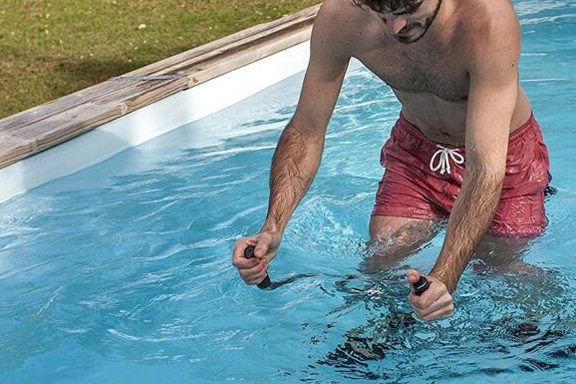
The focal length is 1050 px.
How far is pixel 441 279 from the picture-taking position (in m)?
2.68

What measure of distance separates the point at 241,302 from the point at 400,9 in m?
1.95

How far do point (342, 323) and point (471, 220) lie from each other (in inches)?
48.3

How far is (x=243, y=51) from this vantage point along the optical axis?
7.38 meters

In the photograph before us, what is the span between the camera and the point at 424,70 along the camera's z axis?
3.43 m

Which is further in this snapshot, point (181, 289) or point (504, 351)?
point (181, 289)

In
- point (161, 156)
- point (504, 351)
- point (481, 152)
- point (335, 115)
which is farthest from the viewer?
point (335, 115)

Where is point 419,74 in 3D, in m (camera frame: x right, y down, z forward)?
(0.43, -0.39, 3.46)

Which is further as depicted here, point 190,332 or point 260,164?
point 260,164

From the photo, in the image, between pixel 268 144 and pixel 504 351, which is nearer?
pixel 504 351

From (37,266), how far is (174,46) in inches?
167

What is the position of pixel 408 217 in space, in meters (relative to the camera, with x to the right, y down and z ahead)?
(0.44, 0.10, 3.84)

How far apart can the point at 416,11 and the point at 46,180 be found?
3168 millimetres

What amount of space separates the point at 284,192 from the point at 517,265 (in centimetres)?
96

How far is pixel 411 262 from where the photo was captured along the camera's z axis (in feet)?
13.0

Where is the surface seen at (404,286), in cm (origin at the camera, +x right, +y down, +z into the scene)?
(41, 34, 371)

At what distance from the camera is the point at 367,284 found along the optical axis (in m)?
3.91

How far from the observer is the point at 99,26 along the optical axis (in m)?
9.78

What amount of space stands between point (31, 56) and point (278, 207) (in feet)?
18.8

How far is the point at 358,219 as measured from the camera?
5.29 meters

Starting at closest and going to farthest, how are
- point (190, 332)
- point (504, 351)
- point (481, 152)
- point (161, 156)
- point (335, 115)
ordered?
point (481, 152) → point (504, 351) → point (190, 332) → point (161, 156) → point (335, 115)

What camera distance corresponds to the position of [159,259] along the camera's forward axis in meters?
4.94

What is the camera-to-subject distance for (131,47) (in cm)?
876
